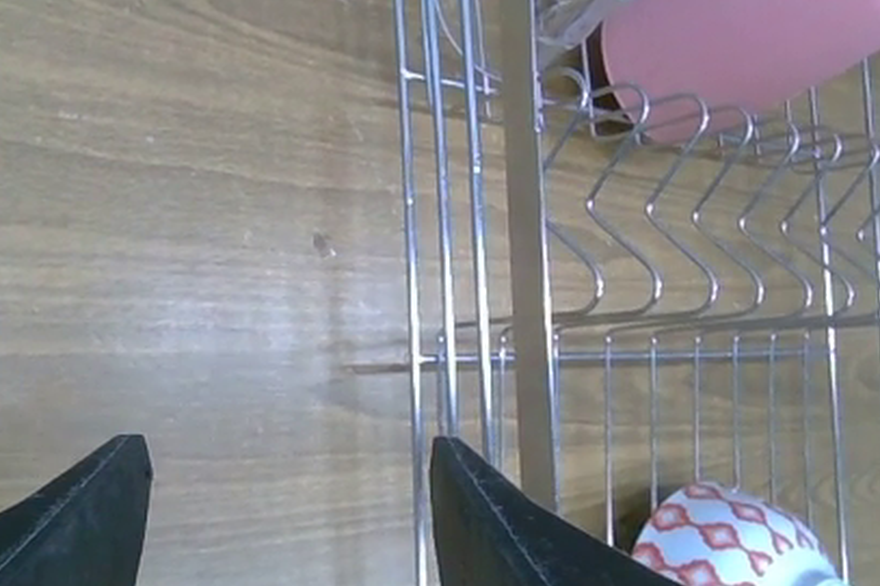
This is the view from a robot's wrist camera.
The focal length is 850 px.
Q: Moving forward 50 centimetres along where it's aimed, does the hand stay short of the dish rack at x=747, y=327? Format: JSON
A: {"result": false}
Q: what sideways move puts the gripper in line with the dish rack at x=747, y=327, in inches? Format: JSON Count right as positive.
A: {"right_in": 9.2}
